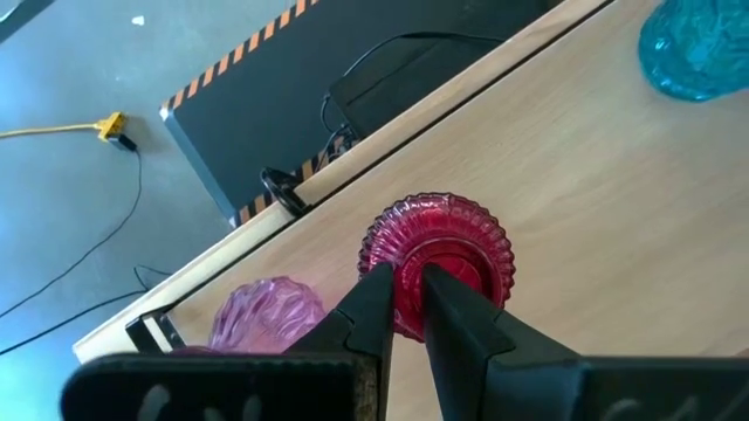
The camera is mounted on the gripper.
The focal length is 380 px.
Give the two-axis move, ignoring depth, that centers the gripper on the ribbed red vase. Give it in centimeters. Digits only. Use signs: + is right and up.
0.7, 1.3

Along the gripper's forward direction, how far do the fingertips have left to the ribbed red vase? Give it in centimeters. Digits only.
0.9

